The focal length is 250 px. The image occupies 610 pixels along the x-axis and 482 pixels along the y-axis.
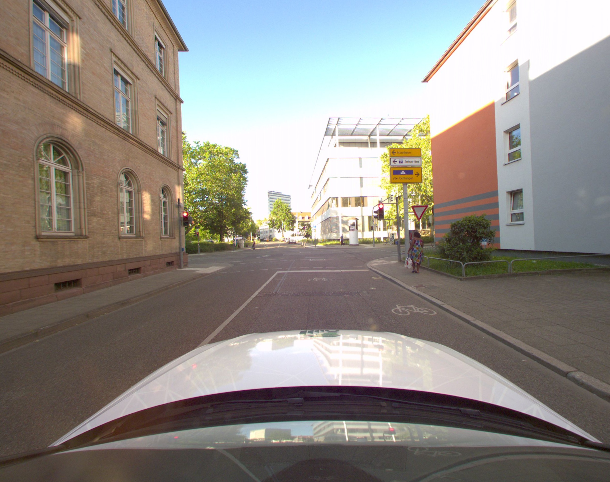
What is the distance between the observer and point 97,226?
8.70 meters

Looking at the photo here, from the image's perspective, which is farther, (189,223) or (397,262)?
(189,223)

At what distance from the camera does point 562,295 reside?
4964 mm

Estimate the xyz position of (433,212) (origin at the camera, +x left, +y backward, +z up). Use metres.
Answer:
(-9.79, -18.12, 2.16)

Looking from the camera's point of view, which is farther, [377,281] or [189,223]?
[189,223]

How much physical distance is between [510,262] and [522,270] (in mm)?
859

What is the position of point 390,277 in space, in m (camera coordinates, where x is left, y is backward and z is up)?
(-3.16, -8.87, -1.32)

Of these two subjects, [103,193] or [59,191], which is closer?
[59,191]

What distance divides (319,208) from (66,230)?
195 feet

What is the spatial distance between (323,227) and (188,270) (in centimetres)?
4669

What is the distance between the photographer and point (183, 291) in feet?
27.9

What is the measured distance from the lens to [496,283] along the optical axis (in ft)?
21.7

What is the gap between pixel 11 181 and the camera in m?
6.11

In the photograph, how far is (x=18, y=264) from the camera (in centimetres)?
625

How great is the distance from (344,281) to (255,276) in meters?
3.94

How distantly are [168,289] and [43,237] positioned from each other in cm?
348

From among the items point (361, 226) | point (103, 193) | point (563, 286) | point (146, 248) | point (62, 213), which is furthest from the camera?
point (361, 226)

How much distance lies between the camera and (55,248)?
284 inches

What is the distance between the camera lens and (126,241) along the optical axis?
10188mm

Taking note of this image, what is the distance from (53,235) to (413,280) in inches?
429

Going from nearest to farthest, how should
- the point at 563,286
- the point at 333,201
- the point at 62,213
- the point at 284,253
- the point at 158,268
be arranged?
the point at 563,286
the point at 62,213
the point at 158,268
the point at 284,253
the point at 333,201

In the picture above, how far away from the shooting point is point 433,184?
16.5 metres

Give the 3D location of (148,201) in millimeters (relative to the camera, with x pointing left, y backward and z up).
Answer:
(7266, -11834, 1833)
